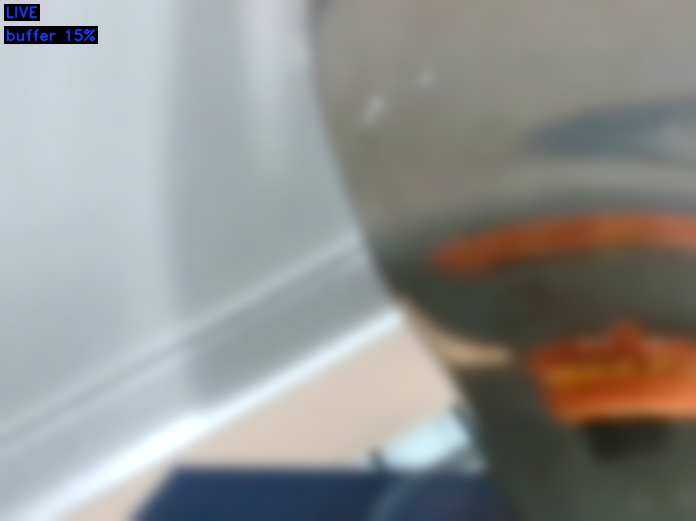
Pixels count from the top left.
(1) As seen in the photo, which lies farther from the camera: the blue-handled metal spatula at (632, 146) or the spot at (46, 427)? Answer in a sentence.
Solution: As for the blue-handled metal spatula at (632, 146) and the spot at (46, 427), the farther away is the spot at (46, 427).
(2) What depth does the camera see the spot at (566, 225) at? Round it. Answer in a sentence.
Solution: The scene depth at the spot at (566, 225) is 4 in.
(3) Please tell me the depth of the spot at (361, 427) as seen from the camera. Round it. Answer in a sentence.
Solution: Looking through the camera, the spot at (361, 427) is about 6 in away.
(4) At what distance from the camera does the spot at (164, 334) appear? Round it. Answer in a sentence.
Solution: The spot at (164, 334) lies at roughly 6 in from the camera.
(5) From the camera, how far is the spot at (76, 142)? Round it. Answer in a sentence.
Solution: The camera sees the spot at (76, 142) at a depth of 6 in.
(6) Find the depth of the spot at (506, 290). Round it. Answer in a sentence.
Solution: The z-distance from the camera to the spot at (506, 290) is 4 in.
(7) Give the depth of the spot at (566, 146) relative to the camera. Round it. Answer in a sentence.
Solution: The range from the camera to the spot at (566, 146) is 4 in.
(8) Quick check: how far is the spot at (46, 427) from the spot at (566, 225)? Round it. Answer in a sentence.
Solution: The vector from the spot at (46, 427) to the spot at (566, 225) has a length of 3 in.
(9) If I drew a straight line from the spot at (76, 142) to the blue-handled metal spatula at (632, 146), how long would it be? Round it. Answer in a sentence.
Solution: The direct distance between the spot at (76, 142) and the blue-handled metal spatula at (632, 146) works out to 3 in.
